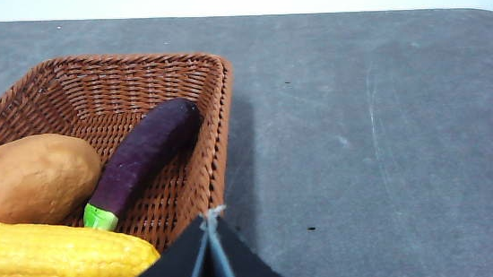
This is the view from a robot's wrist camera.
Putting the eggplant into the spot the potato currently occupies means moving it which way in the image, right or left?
left
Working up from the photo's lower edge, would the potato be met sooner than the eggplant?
yes
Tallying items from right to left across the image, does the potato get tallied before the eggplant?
no
